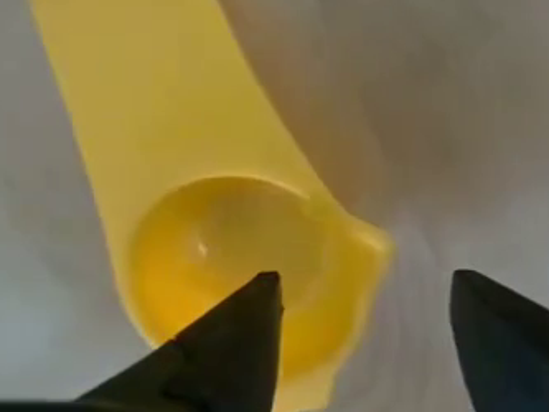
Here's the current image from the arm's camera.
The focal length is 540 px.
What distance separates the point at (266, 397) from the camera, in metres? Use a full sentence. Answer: From the viewpoint of this photo, the point at (266, 397) is 0.088 m away.
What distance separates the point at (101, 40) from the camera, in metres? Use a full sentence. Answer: From the viewpoint of this photo, the point at (101, 40) is 0.116 m away.
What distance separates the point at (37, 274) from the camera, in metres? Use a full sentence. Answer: From the viewpoint of this photo, the point at (37, 274) is 0.150 m away.
